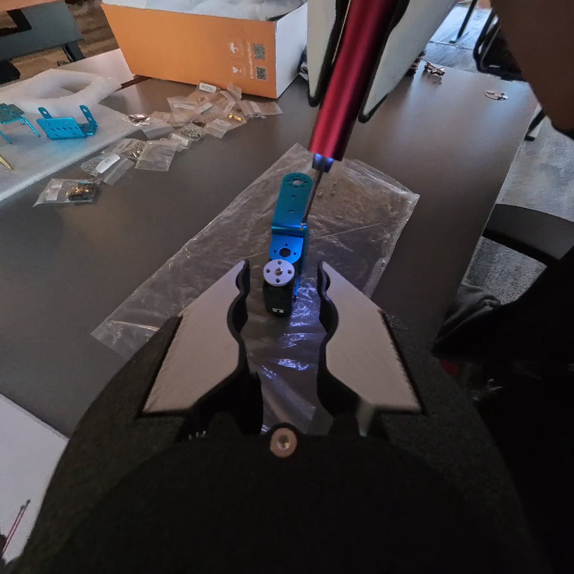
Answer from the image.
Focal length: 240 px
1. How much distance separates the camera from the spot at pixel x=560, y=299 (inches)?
7.1
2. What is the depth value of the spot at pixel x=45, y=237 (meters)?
0.237
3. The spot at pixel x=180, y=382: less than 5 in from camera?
Yes.
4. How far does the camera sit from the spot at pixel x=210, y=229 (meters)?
0.244
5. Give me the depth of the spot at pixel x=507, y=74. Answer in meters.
1.525
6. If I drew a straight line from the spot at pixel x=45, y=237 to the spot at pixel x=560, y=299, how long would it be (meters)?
0.450
